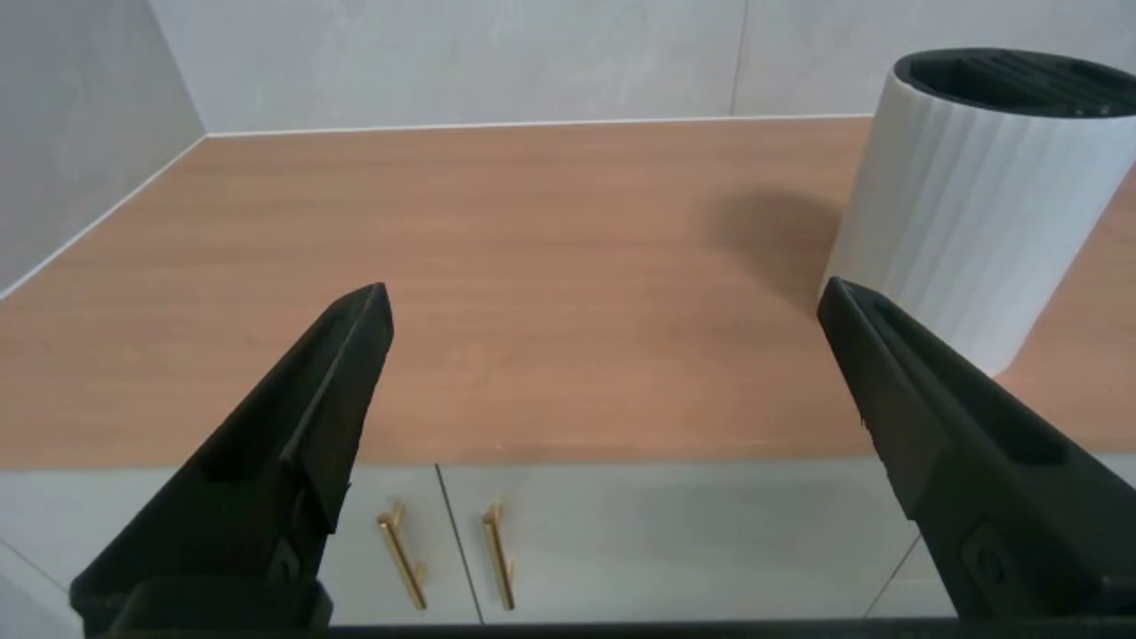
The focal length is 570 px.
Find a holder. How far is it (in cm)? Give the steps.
Position in the image: (980, 203)
Endpoints: (875, 115), (1085, 238)
Size in pixels = √((1085 - 875)² + (238 - 115)²) = 243 px
Actual size ≈ 14.9 cm
Distance from the camera = focal length × actual size / size in pixels = 570 × 14.9 / 243 = 35.0 cm
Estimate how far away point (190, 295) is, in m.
0.52
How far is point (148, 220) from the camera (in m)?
0.63
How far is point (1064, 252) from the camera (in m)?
0.36
